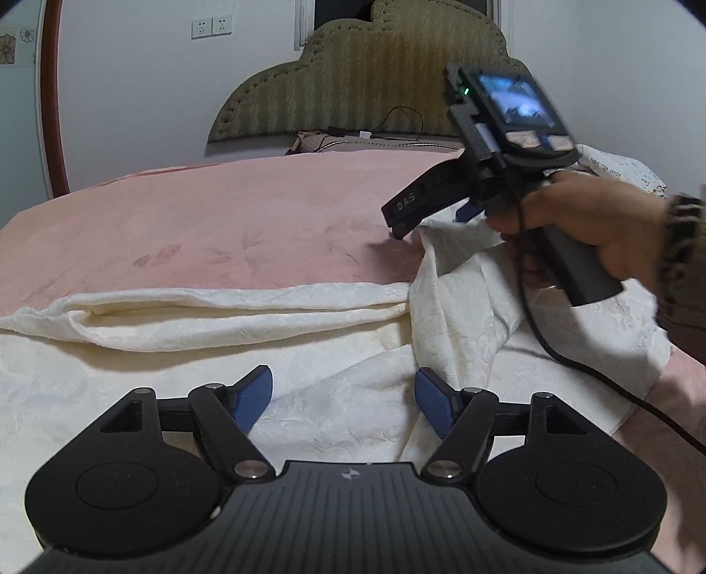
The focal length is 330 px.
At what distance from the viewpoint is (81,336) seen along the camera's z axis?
5.83 inches

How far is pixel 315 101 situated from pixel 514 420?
1445 mm

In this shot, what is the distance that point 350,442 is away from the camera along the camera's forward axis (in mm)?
127

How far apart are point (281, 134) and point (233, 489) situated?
57.38 inches

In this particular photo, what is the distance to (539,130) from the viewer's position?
16.3cm

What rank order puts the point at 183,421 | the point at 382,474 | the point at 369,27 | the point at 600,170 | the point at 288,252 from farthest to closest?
the point at 369,27 → the point at 600,170 → the point at 288,252 → the point at 183,421 → the point at 382,474

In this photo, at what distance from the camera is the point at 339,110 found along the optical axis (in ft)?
4.169

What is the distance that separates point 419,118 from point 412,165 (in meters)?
1.063

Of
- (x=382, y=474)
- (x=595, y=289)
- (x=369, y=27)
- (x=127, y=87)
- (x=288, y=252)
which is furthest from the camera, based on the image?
(x=369, y=27)

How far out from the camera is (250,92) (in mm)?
1124

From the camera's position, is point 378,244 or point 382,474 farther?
point 378,244

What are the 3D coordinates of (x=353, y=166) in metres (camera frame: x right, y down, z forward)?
(0.006, -0.228, 0.539)

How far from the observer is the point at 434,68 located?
1.267 metres

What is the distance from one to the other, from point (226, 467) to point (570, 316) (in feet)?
0.793

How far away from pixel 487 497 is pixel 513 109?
0.209 metres

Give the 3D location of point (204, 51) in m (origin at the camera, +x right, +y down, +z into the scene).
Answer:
(-0.613, -1.032, 0.983)

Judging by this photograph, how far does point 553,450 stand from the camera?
0.061 meters

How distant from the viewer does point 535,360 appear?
177 mm

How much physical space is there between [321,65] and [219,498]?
149.8 cm

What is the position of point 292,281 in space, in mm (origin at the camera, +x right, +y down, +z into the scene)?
(-41, -12, 234)

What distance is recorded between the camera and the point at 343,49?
1.119 metres

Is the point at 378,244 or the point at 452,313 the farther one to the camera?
the point at 378,244

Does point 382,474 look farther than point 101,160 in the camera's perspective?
No
